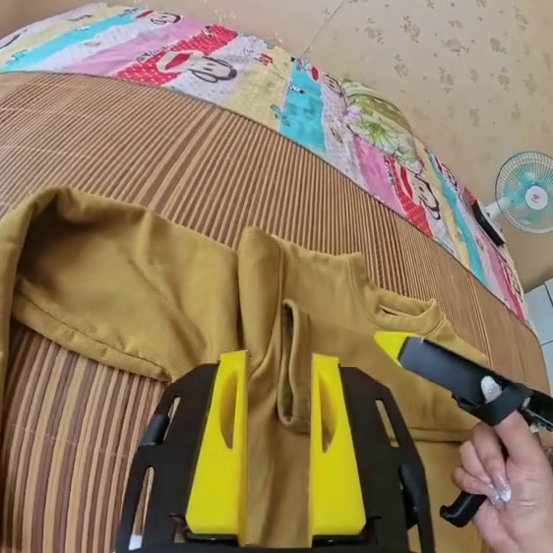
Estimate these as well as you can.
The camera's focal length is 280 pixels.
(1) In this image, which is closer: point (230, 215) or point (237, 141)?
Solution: point (230, 215)
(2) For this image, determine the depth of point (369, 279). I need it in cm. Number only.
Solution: 34.6
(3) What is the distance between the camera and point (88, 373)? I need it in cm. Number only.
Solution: 15.4
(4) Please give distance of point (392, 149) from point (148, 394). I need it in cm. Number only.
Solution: 83.1
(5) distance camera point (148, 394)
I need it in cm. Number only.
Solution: 16.5
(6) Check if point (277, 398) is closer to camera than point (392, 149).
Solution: Yes.
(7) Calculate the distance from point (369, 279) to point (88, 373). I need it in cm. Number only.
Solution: 31.7
